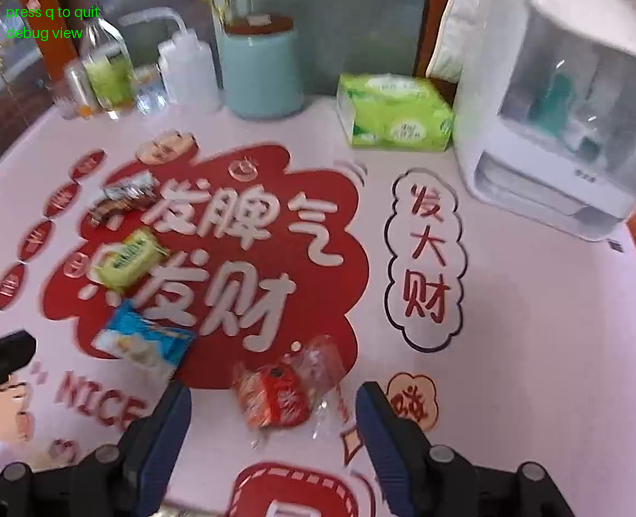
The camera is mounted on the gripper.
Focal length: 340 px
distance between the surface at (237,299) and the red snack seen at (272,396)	101 millimeters
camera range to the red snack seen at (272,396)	203 millimeters
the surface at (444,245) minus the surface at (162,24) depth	-82 millimeters
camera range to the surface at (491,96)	265 millimeters
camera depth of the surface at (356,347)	259 millimeters
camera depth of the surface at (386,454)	82 millimeters
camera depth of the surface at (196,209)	333 millimeters
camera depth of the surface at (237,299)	277 millimeters
